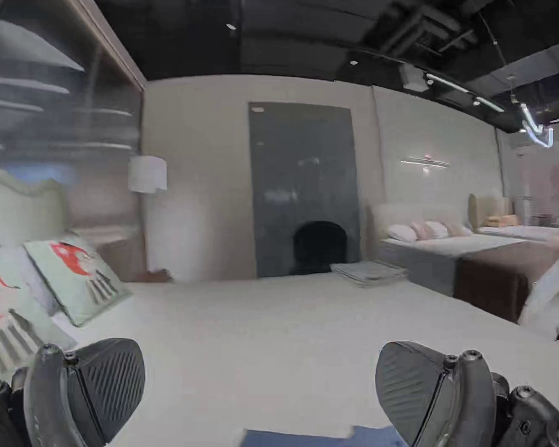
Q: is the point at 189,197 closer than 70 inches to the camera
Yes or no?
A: no
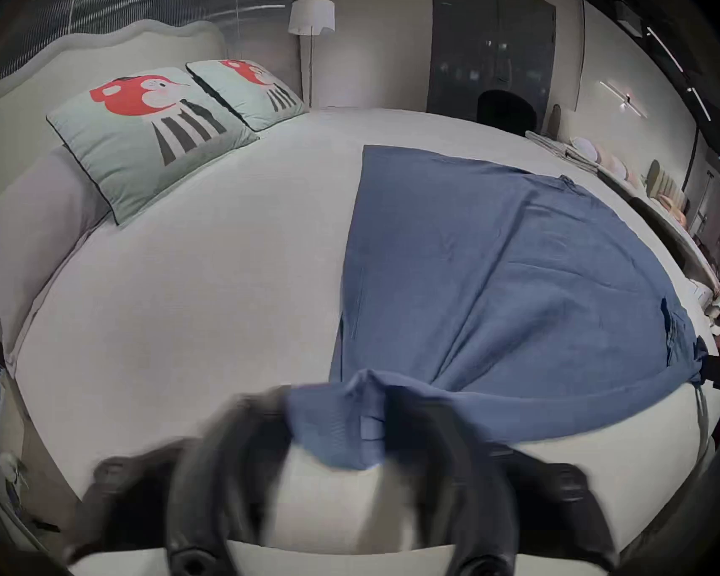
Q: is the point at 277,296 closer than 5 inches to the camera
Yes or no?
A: no
